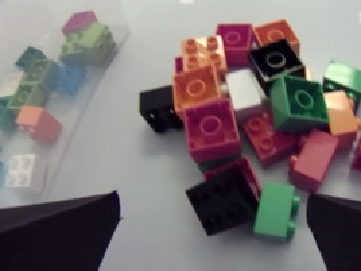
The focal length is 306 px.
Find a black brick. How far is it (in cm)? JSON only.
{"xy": [223, 203], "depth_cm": 16.8}
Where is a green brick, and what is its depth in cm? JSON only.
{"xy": [276, 212], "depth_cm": 16.7}
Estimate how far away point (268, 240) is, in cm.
18.9
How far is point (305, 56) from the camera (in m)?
0.256
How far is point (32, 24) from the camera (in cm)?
18.8
